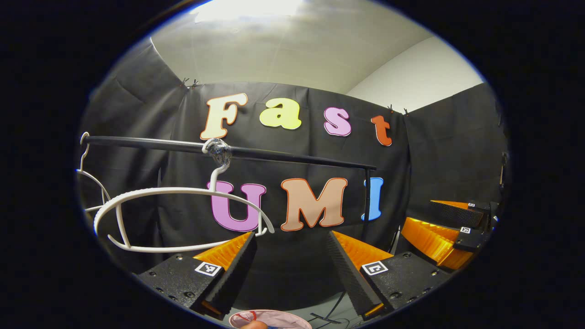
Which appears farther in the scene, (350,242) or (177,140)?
(177,140)

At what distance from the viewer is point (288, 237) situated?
2.050ft

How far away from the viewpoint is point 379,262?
65 mm

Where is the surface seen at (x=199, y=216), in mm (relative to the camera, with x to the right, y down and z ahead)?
(-465, 281, 581)

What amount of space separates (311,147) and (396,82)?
4.836 ft

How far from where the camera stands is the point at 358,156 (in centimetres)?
77.6

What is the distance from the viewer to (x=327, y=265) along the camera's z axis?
616 millimetres

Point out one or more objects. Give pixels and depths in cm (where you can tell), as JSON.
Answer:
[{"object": "bare white hanger", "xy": [183, 191]}, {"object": "black rail", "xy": [283, 156], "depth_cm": 26.0}]

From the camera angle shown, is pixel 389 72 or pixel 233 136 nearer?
pixel 233 136

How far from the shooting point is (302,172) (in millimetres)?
697

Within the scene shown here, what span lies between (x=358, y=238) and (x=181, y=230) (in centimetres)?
97.6

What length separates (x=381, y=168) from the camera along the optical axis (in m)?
0.778

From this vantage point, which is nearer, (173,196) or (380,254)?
(380,254)

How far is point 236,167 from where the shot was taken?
0.654m

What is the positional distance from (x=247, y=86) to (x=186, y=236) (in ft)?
3.585

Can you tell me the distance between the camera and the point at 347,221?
0.692 meters

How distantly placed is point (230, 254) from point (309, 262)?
71.4 centimetres

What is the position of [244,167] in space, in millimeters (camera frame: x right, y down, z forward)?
(-227, 5, 660)
